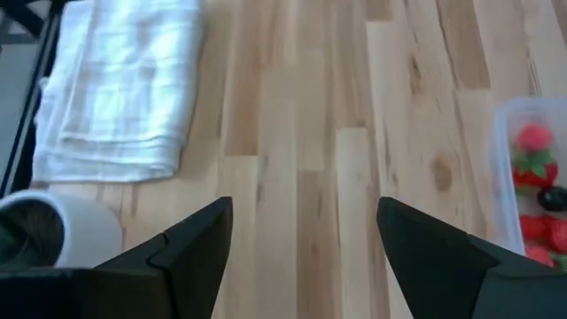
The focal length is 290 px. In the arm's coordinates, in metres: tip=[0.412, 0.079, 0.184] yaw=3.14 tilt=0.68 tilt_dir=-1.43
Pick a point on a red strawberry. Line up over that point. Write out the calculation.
Red strawberry: pixel (534, 140)
Going straight down, the gripper lands at: (319, 240)
Offset right in the image ~ 0.213 m
Offset up in the image ~ 0.089 m
Image right, in the arm's axes = (cos(yaw), sin(yaw)) = (cos(3.14), sin(3.14)) = (-1.000, 0.002)
Image up, in the arm's axes = (-sin(yaw), cos(yaw)) = (-0.002, -1.000)
Move = offset right * image right + offset up * image up = 0.213 * (-1.000, 0.002) + 0.089 * (-0.002, -1.000) = (-0.213, -0.089) m
Target = tip + move = (0.412, 0.079) + (-0.213, -0.089) = (0.199, -0.010) m
Distance to move = sqrt((-0.213)**2 + (-0.089)**2) = 0.231 m
Lined up already (within 0.02 m)? 0.231 >= 0.02, so no
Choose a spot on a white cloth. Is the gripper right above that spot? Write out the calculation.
White cloth: pixel (115, 112)
Going straight down, the gripper lands at: (319, 240)
Offset right in the image ~ -0.230 m
Offset up in the image ~ 0.145 m
Image right, in the arm's axes = (cos(yaw), sin(yaw)) = (cos(3.14), sin(3.14)) = (-1.000, 0.002)
Image up, in the arm's axes = (-sin(yaw), cos(yaw)) = (-0.002, -1.000)
Move = offset right * image right + offset up * image up = -0.230 * (-1.000, 0.002) + 0.145 * (-0.002, -1.000) = (0.230, -0.145) m
Target = tip + move = (0.412, 0.079) + (0.230, -0.145) = (0.642, -0.066) m
Distance to move = sqrt(0.230**2 + (-0.145)**2) = 0.272 m
Lined up (within 0.02 m)? 0.272 >= 0.02, so no
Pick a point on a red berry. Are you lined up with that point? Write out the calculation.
Red berry: pixel (532, 225)
Going straight down, the gripper lands at: (319, 240)
Offset right in the image ~ 0.193 m
Offset up in the image ~ 0.009 m
Image right, in the arm's axes = (cos(yaw), sin(yaw)) = (cos(3.14), sin(3.14)) = (-1.000, 0.002)
Image up, in the arm's axes = (-sin(yaw), cos(yaw)) = (-0.002, -1.000)
Move = offset right * image right + offset up * image up = 0.193 * (-1.000, 0.002) + 0.009 * (-0.002, -1.000) = (-0.193, -0.009) m
Target = tip + move = (0.412, 0.079) + (-0.193, -0.009) = (0.219, 0.070) m
Distance to move = sqrt((-0.193)**2 + (-0.009)**2) = 0.193 m
Lined up (within 0.02 m)? 0.193 >= 0.02, so no
